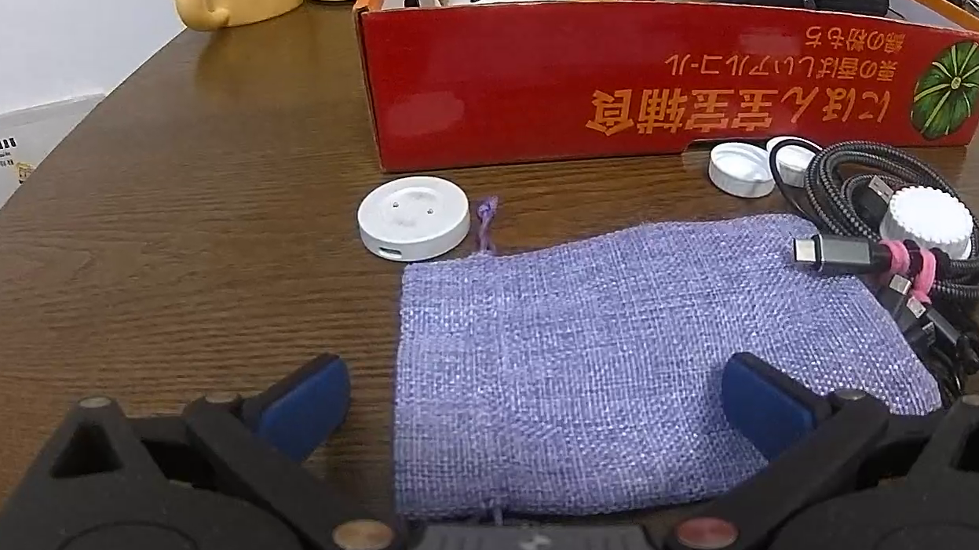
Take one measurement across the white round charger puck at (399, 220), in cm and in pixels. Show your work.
Real size ≈ 4.0 cm
Endpoints: (357, 225), (469, 213)
Size in pixels = √((469 - 357)² + (225 - 213)²) = 113 px
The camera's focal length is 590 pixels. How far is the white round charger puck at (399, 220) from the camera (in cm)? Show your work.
Depth = focal length · real size / size in pixels = 590 · 4.0 / 113 = 20.9 cm
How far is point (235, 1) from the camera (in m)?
0.428
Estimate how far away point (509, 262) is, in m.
0.187
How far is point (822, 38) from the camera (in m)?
0.224
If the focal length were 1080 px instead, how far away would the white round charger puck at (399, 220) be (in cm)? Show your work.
Depth = focal length · real size / size in pixels = 1080 · 4.0 / 113 = 38.2 cm
